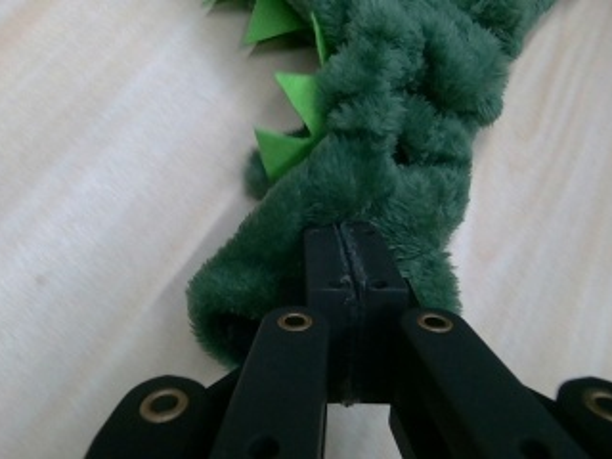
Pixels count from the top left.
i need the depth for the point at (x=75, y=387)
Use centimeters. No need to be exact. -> I'd estimate 9 centimeters.
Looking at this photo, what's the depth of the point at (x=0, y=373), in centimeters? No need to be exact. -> Around 9 centimeters.
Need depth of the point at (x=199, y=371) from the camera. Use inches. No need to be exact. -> Around 3 inches.
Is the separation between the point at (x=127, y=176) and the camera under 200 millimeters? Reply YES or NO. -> YES
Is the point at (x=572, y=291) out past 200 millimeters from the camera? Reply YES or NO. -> NO
